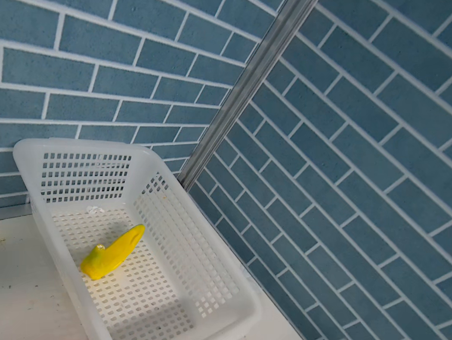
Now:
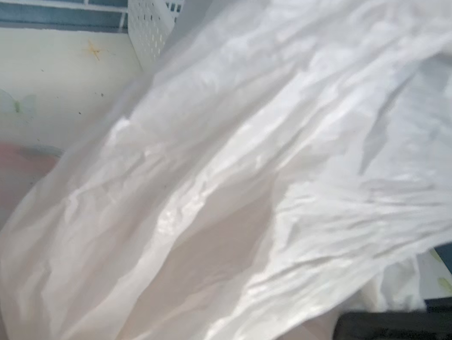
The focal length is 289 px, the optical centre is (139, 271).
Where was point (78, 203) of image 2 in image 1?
out of view
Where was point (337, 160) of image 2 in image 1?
out of view
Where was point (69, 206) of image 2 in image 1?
out of view
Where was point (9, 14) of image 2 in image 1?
out of view
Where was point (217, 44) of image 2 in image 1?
out of view
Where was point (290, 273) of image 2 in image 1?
out of view
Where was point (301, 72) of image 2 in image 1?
out of view
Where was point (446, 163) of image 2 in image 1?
out of view
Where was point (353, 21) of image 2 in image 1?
out of view
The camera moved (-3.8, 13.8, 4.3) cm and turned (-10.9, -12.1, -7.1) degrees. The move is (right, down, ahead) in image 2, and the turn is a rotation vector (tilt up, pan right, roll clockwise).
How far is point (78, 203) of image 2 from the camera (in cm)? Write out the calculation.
Match in image 1: out of view, so can't triangulate
Estimated depth ≈ 9.2 cm
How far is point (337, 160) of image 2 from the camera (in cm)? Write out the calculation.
Match in image 1: out of view, so can't triangulate
Estimated depth ≈ 7.5 cm
